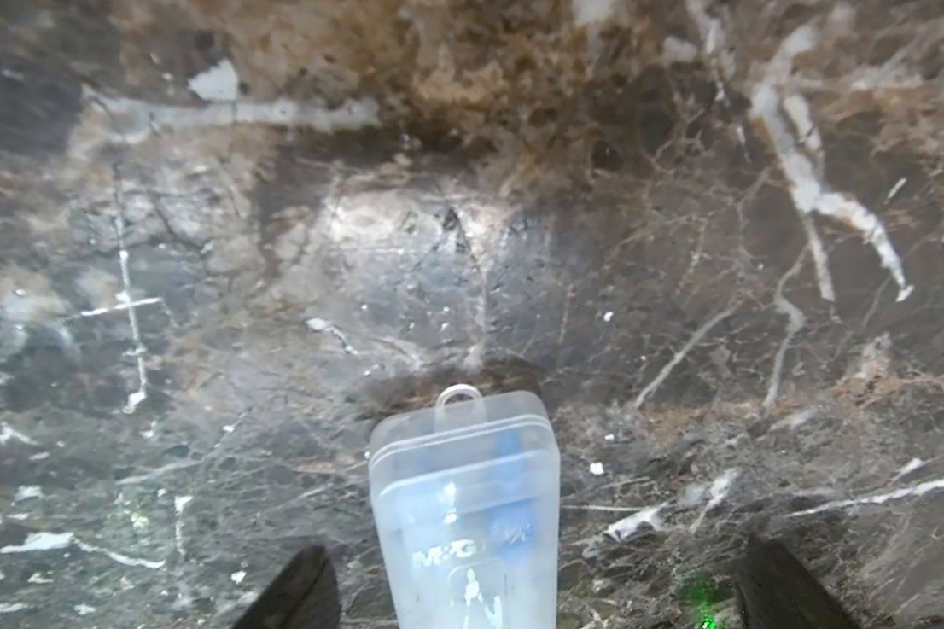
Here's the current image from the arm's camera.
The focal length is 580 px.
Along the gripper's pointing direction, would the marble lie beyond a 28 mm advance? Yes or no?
Yes
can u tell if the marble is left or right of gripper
To bring the tool in line with the marble, nudge it right.
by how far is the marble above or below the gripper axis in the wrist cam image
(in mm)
Aligning the fingers with the marble, as seen in the wrist camera, takes a vertical move of 62 mm up.
